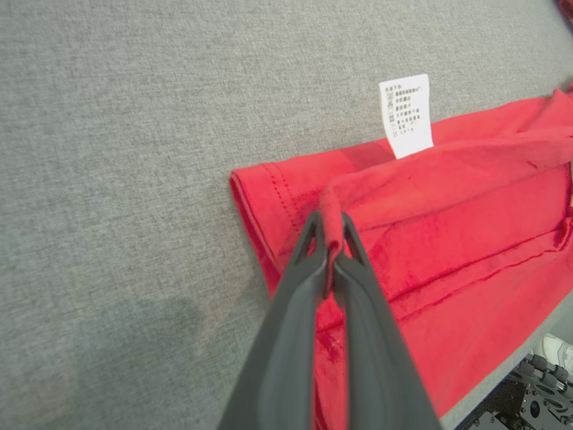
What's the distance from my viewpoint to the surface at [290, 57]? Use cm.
It's about 15.9cm away.
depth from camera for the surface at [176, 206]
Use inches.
I'd say 5.0in.
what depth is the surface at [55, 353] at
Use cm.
It's 10.6cm away.
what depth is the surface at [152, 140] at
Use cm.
It's roughly 12.8cm from the lens.
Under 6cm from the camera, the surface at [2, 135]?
no
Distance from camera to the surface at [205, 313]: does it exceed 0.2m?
no
